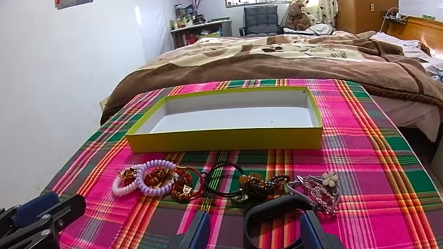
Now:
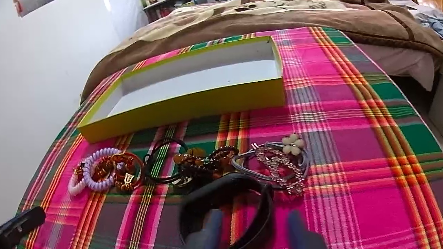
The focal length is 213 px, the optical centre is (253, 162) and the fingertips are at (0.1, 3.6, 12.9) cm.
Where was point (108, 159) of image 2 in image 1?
[161, 170]
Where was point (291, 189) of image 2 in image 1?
[329, 210]
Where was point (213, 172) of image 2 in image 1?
[268, 193]
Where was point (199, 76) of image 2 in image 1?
[240, 113]
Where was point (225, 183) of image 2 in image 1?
[283, 202]
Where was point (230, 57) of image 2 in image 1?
[268, 100]
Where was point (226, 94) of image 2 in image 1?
[271, 133]
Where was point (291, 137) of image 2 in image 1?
[329, 173]
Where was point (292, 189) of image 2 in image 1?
[329, 211]
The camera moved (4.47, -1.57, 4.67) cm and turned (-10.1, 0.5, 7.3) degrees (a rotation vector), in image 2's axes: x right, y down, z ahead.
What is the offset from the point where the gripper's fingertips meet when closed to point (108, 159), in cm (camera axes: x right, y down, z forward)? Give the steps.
Match in image 1: (161, 170)
Lens distortion: too large to triangulate
Depth by eye ~ 19.2 cm
Right of the camera ~ -15.8 cm
Down from the camera ~ -0.3 cm
Offset = (right, down, depth) - fingertips = (-15.8, -0.3, 19.2) - (0.1, 3.6, 12.9) = (-15.9, -3.9, 6.3) cm
Would the fingertips close on that exact spot? no
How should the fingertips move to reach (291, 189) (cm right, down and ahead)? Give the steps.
Match in image 1: (329, 210)
Lens distortion: too large to triangulate
Depth by eye ~ 13.7 cm
Right of the camera = (x - centre x) * depth / focal length = (291 - 253) * 13.7 / 213 = 2.4 cm
Down from the camera = (y - centre y) * depth / focal length = (189 - 162) * 13.7 / 213 = 1.7 cm
Offset = (right, down, depth) - fingertips = (2.4, 1.7, 13.7) - (0.1, 3.6, 12.9) = (2.3, -1.9, 0.8) cm
Would the fingertips close on that exact spot? maybe
